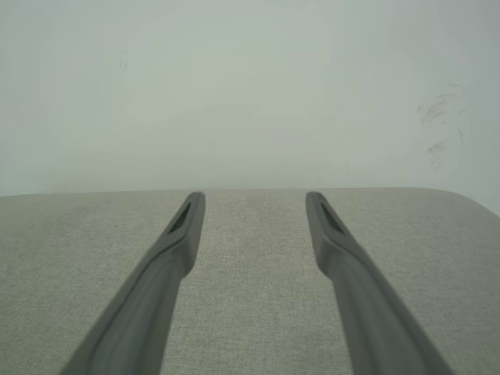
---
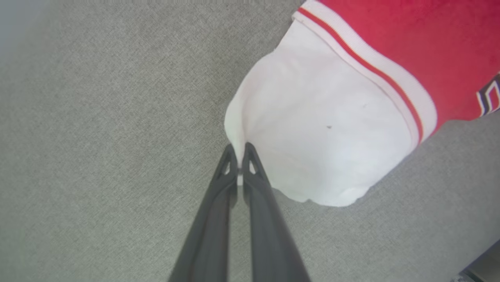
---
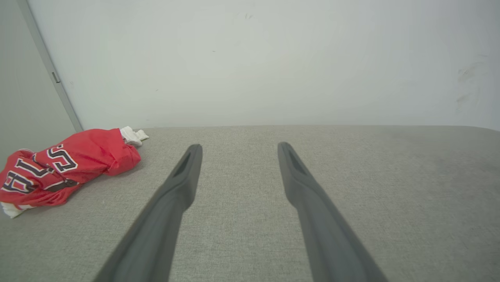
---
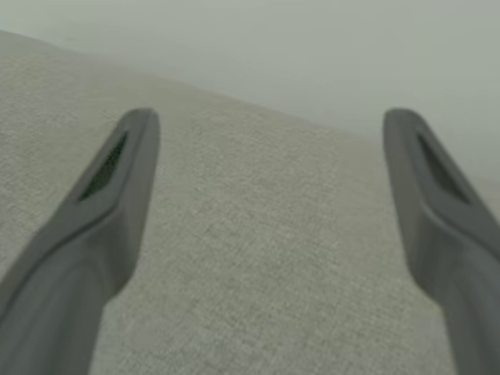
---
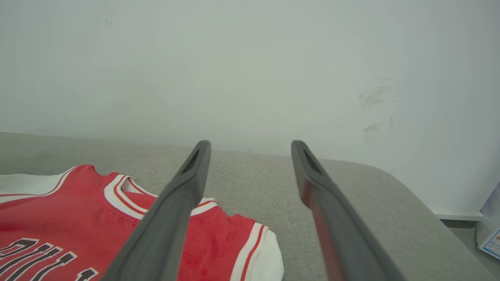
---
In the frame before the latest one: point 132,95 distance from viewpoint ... 429 mm
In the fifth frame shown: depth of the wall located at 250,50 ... 526 mm
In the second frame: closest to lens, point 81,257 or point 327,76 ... point 327,76
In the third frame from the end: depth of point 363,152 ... 355 mm
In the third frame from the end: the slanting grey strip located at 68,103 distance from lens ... 664 mm
